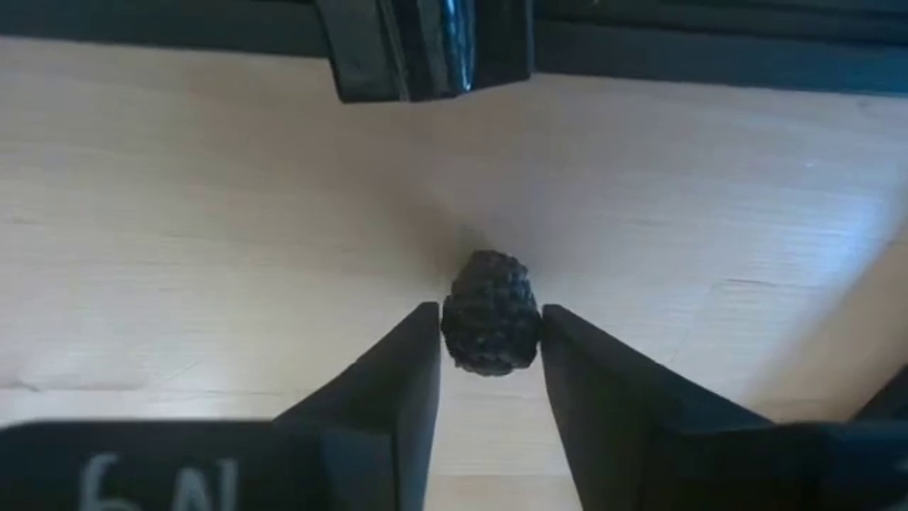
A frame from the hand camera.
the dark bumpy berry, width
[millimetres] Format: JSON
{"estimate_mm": 22}
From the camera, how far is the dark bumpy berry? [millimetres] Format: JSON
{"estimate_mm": 99}
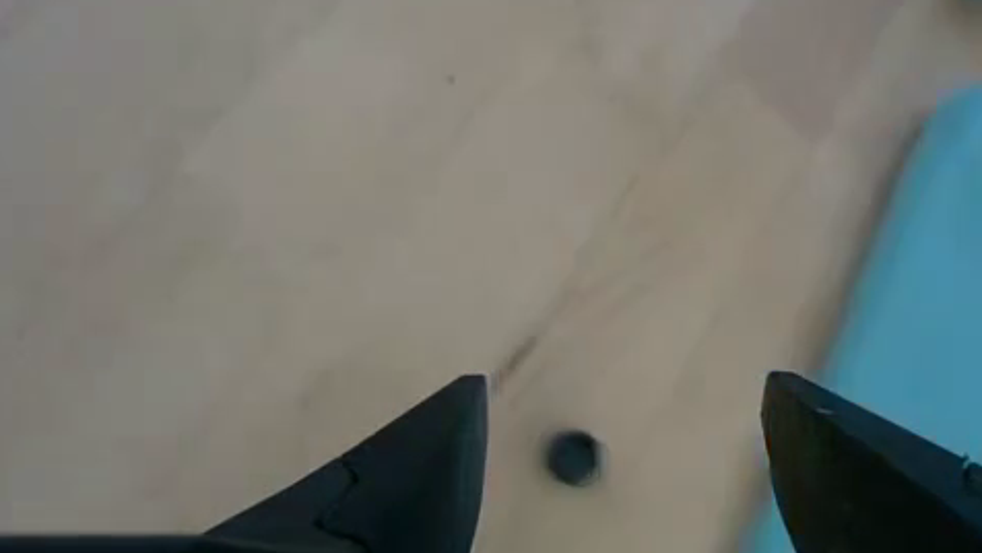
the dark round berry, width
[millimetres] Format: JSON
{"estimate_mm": 17}
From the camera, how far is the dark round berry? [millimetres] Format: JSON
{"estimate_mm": 199}
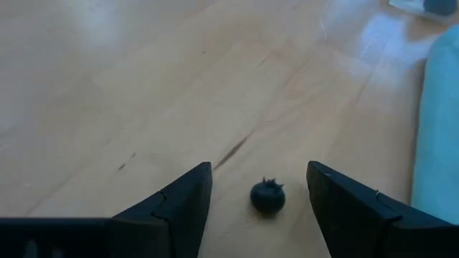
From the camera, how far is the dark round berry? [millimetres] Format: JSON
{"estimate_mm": 115}
